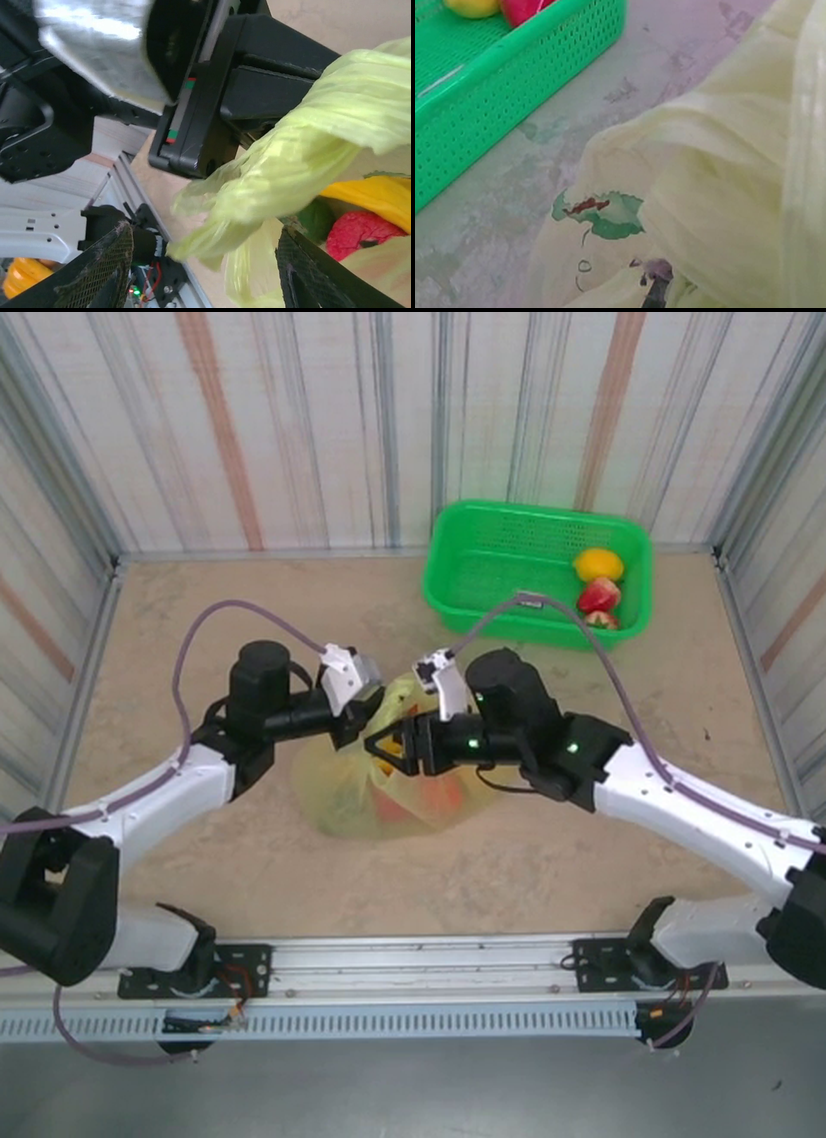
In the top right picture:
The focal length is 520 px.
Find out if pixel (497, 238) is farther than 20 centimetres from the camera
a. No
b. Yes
b.
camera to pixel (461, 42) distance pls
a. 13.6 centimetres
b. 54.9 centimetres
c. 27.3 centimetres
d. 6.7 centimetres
b.
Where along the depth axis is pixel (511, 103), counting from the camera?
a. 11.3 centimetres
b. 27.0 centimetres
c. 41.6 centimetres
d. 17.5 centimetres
c.
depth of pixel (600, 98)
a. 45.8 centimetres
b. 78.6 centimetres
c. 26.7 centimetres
a.
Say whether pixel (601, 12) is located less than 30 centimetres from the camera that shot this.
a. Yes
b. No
b.
